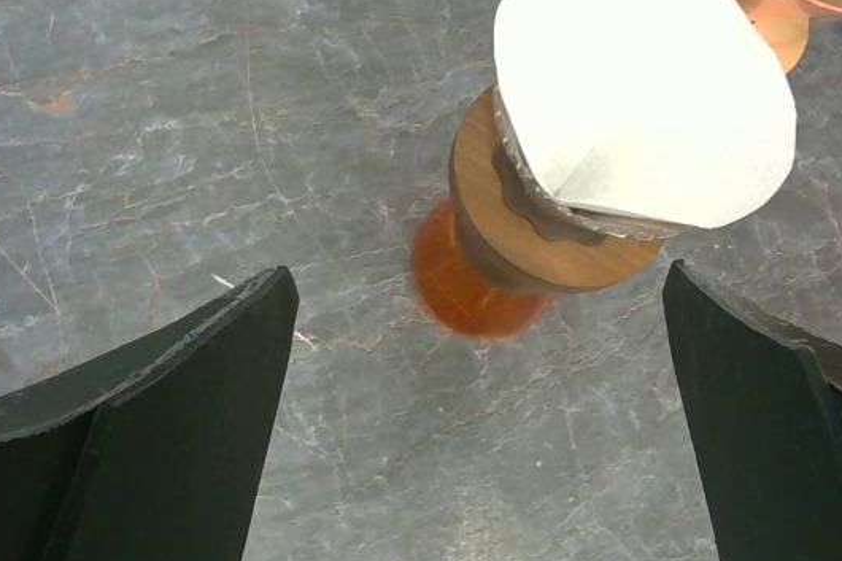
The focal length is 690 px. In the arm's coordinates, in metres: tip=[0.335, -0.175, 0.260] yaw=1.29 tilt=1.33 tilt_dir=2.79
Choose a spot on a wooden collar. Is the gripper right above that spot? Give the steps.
Wooden collar: pixel (520, 229)
Spot straight below the gripper: (361, 423)
Offset right in the picture ≈ 0.044 m
Offset up in the picture ≈ 0.058 m
Picture right, in the arm's axes = (cos(yaw), sin(yaw)) = (cos(1.29), sin(1.29)) = (0.277, 0.961)
Picture up, in the arm's axes = (-sin(yaw), cos(yaw)) = (-0.961, 0.277)
Move = offset right * picture right + offset up * picture up = 0.044 * (0.277, 0.961) + 0.058 * (-0.961, 0.277) = (-0.044, 0.058) m
Target = tip + move = (0.335, -0.175) + (-0.044, 0.058) = (0.291, -0.117) m
Distance to move = sqrt((-0.044)^2 + 0.058^2) = 0.073 m
Lined up (within 0.02 m)? 0.073 >= 0.02, so no
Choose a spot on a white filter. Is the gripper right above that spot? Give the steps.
White filter: pixel (647, 102)
Spot straight below the gripper: (361, 423)
Offset right in the picture ≈ 0.060 m
Offset up in the picture ≈ 0.073 m
Picture right, in the arm's axes = (cos(yaw), sin(yaw)) = (cos(1.29), sin(1.29)) = (0.277, 0.961)
Picture up, in the arm's axes = (-sin(yaw), cos(yaw)) = (-0.961, 0.277)
Move = offset right * picture right + offset up * picture up = 0.060 * (0.277, 0.961) + 0.073 * (-0.961, 0.277) = (-0.054, 0.078) m
Target = tip + move = (0.335, -0.175) + (-0.054, 0.078) = (0.281, -0.097) m
Distance to move = sqrt((-0.054)^2 + 0.078^2) = 0.095 m
Lined up (within 0.02 m)? 0.095 >= 0.02, so no
